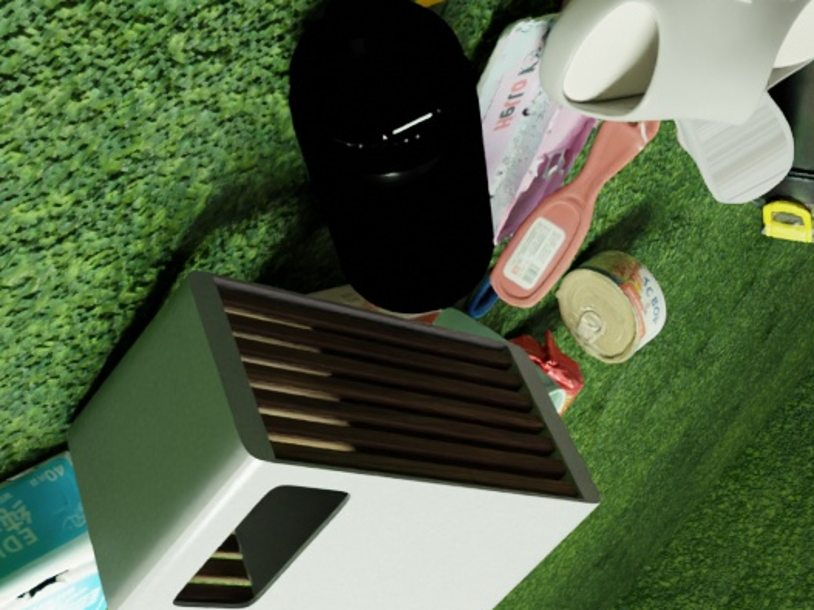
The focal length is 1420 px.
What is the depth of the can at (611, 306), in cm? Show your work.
Edges: (572, 269), (633, 355)
Actual size parallel to the image plane ≈ 8.8 cm
Size in pixels = sqrt((633 - 572)^2 + (355 - 269)^2) = 105 px
Depth = focal length * actual size / size in pixels = 1420 * 8.8 / 105 = 119.0 cm
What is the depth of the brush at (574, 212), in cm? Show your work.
Edges: (638, 122), (506, 303)
Actual size parallel to the image plane ≈ 14.3 cm
Size in pixels = sqrt((638 - 506)^2 + (303 - 122)^2) = 224 px
Depth = focal length * actual size / size in pixels = 1420 * 14.3 / 224 = 90.7 cm
